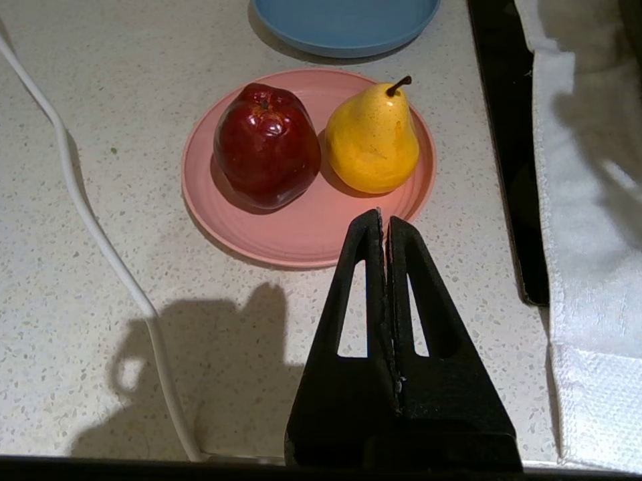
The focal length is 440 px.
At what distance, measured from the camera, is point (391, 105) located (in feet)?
0.900

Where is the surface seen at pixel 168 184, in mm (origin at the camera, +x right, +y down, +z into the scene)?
(-120, -44, 347)

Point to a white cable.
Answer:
(91,223)

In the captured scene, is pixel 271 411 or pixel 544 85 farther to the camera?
pixel 544 85

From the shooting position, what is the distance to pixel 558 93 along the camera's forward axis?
38.7 centimetres

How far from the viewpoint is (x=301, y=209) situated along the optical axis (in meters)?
0.327

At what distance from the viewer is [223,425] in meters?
0.258

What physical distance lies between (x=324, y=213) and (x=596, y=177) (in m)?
0.221

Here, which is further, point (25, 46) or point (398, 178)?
point (25, 46)

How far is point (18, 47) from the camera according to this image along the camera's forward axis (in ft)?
1.406

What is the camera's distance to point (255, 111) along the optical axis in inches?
10.57

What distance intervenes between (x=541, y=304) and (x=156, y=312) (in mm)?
263

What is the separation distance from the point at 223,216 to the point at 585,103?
1.084 feet

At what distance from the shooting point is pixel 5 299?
29.8 cm

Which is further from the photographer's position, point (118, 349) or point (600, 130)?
point (600, 130)

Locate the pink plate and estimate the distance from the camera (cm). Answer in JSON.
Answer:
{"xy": [282, 234], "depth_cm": 31.7}

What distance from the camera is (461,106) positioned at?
15.64 inches

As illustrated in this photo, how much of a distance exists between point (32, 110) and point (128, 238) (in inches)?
6.68

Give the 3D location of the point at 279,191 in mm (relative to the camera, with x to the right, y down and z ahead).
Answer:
(-28, -32, 291)
